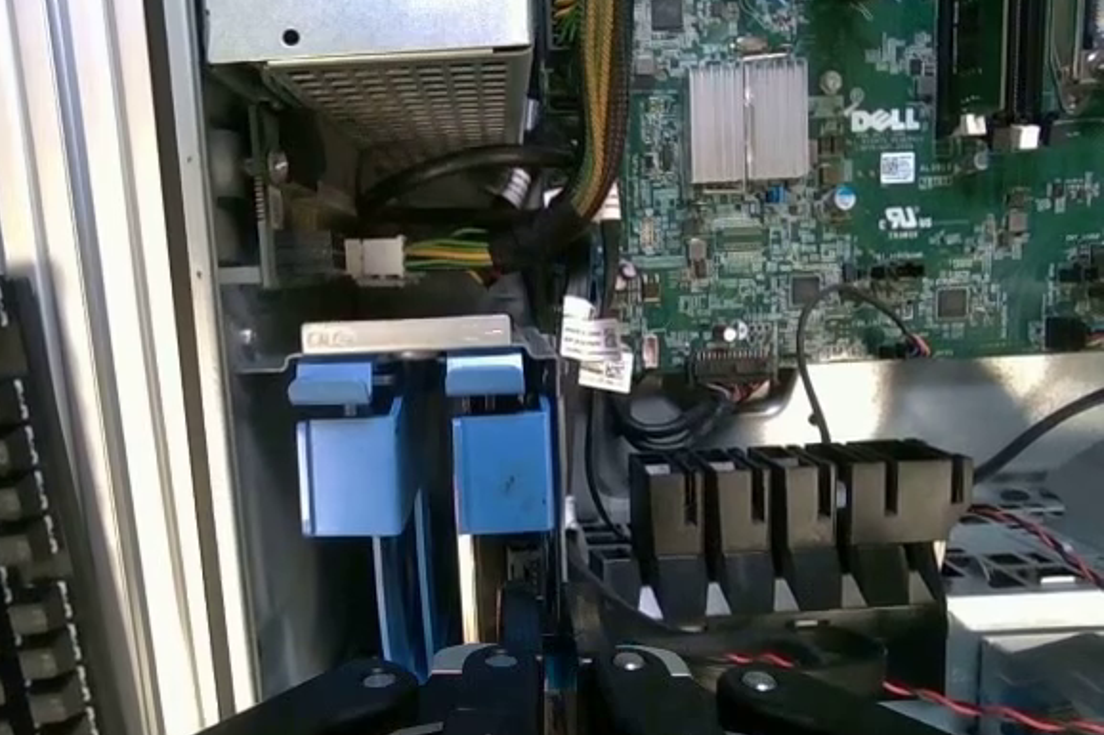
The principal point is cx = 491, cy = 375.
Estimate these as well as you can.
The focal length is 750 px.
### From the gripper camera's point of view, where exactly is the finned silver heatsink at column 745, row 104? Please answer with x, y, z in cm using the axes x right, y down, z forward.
[9.4, -10.1, 27.7]

